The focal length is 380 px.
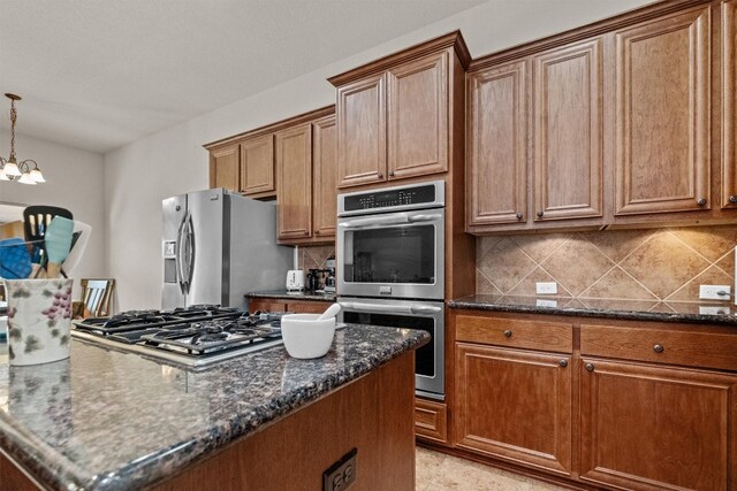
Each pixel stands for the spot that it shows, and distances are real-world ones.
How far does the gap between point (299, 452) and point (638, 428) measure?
5.48ft

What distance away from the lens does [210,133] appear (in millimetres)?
4332

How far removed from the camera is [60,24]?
2.75 meters

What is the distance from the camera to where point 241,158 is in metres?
3.64

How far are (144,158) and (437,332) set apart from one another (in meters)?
4.72

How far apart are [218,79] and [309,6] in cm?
144

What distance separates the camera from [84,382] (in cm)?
65

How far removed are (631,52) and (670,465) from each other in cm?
196

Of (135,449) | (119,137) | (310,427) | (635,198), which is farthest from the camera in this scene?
(119,137)

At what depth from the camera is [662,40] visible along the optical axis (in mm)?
1889

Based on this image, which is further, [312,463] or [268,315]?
[268,315]

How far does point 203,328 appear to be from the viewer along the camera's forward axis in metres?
1.04

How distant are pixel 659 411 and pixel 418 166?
1654 millimetres

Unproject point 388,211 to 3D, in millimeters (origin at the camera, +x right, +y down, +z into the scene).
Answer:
(126, -216, 2375)

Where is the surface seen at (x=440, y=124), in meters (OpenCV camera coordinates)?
(0.42, -0.71, 2.23)

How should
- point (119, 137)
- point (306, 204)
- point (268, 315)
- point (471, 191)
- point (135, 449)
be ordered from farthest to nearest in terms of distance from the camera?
point (119, 137) → point (306, 204) → point (471, 191) → point (268, 315) → point (135, 449)

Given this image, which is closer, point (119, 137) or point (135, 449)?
point (135, 449)

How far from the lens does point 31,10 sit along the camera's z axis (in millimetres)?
2598

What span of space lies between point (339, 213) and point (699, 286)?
2.08 meters

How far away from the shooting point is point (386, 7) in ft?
8.70

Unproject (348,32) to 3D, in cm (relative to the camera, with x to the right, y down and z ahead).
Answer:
(-16, -165, 294)

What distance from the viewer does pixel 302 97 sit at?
3607mm

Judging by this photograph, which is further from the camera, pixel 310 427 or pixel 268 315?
pixel 268 315
